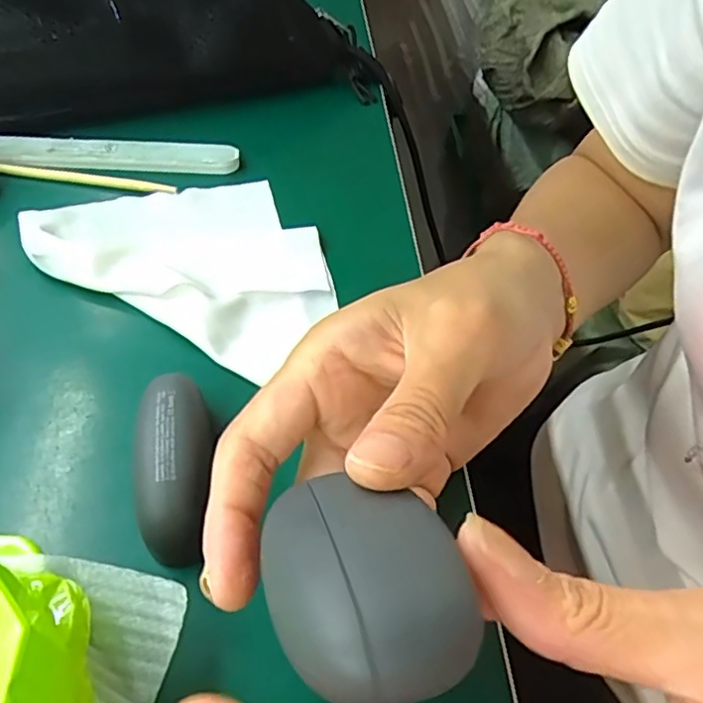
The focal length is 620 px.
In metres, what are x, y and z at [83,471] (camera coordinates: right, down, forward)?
(-0.098, 0.044, 0.220)

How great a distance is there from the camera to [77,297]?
276mm

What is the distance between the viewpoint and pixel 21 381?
0.810 ft

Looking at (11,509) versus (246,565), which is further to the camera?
(11,509)

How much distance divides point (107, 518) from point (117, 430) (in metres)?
0.037

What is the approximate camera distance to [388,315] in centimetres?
18.9

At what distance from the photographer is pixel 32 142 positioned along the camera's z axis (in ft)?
1.130

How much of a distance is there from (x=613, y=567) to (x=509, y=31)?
1.110 meters

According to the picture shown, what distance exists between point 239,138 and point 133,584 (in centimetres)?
26.9

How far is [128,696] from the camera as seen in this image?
0.163m

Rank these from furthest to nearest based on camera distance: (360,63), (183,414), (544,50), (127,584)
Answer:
(544,50) > (360,63) > (183,414) > (127,584)

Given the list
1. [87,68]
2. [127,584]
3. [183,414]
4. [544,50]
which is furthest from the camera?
[544,50]

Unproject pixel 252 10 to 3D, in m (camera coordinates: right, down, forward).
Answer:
(-0.062, -0.211, 0.378)

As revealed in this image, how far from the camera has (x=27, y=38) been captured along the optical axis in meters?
0.340

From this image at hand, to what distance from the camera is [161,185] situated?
0.331 m

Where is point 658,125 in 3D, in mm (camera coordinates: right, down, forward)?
(137, -102, 288)

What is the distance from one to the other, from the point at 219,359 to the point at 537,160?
1.253 metres

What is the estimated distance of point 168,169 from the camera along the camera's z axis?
345 mm

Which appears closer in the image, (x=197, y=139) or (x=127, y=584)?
(x=127, y=584)

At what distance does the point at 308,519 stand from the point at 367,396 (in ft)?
0.176

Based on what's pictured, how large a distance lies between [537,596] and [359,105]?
0.346m

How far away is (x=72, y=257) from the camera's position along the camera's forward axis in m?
0.281

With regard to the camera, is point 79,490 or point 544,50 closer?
point 79,490
